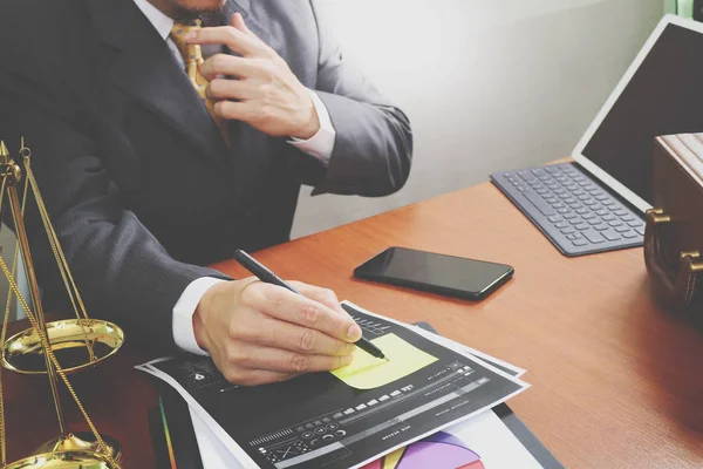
Q: Tell me the distance from the viewpoint to the white shirt cuff @ (189, 312).
A) 29.8 cm
B) 51.8 cm
C) 156.5 cm
D) 90.1 cm
A: D)
Q: Between the black smartphone @ (435, 272) and the white shirt cuff @ (189, 312), how far is it?
A) 23.2 cm
B) 49.9 cm
A: A)
Q: Now find how far the yellow sticky note @ (383, 368) is from the black pen @ (279, 281).
A) 36.9 cm
B) 11.5 cm
C) 65.9 cm
D) 20.6 cm
A: B)
Q: What's the depth to the tablet keyboard @ (572, 209)?
A) 112.6 cm
B) 28.9 cm
C) 57.1 cm
A: A)
Q: Estimate the distance between the camera and the black pen @ (279, 281).
A) 55.5 cm
B) 88.6 cm
A: B)
Q: Which sits further from the lens, the yellow sticky note @ (383, 368) or the surface at (311, 256)?
A) the yellow sticky note @ (383, 368)
B) the surface at (311, 256)
A: B)
